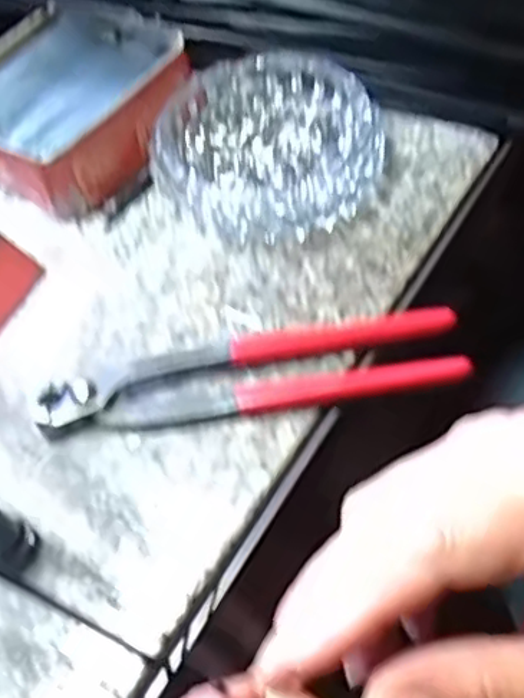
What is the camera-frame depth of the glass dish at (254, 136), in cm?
43.5
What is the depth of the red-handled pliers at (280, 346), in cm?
37.2
